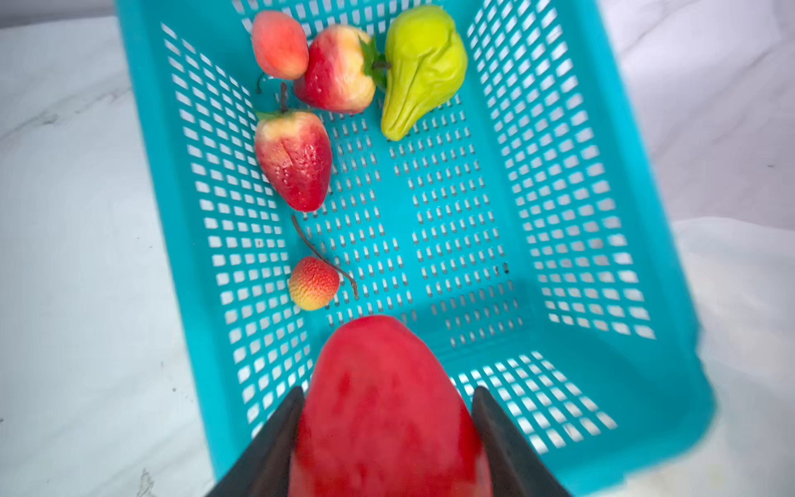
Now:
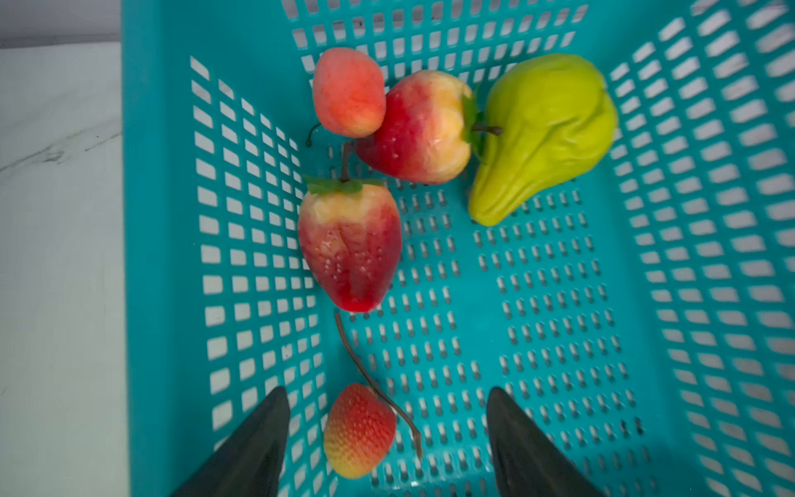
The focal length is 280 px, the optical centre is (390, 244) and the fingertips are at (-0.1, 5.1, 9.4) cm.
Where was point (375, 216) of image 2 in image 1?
[306, 131]
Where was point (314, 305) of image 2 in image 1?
[275, 207]
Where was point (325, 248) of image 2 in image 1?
[274, 158]
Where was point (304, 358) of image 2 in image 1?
[269, 238]
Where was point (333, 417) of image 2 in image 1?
[294, 273]
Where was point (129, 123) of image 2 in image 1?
[133, 72]
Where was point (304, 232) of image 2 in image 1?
[259, 149]
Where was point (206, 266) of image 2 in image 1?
[196, 175]
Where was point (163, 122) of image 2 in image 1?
[153, 69]
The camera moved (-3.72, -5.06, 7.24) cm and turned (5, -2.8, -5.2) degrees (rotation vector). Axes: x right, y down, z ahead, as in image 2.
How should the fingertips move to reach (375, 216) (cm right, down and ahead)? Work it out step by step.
In image 1: (306, 131)
Lens distortion: small, but non-square pixels can throw off triangulation
Depth ≈ 14.5 cm
Right of the camera = (x - centre x) × depth / focal length = (375 - 390) × 14.5 / 280 = -0.8 cm
Down from the camera = (y - centre y) × depth / focal length = (216 - 244) × 14.5 / 280 = -1.4 cm
Offset = (right, down, depth) - fingertips = (-0.8, -1.4, 14.5) - (-0.1, 5.1, 9.4) = (-0.7, -6.5, 5.1) cm
Is that point where the fingertips would close? no
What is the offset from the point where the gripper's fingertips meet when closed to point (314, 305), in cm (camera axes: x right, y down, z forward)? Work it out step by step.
In image 1: (275, 207)
Lens distortion: small, but non-square pixels can throw off triangulation
Depth ≈ 17.3 cm
Right of the camera ≈ -4.7 cm
Down from the camera ≈ 3.5 cm
Offset = (right, down, depth) - fingertips = (-4.7, 3.5, 17.3) - (-0.1, 5.1, 9.4) = (-4.6, -1.6, 7.9) cm
Is that point where the fingertips would close? no
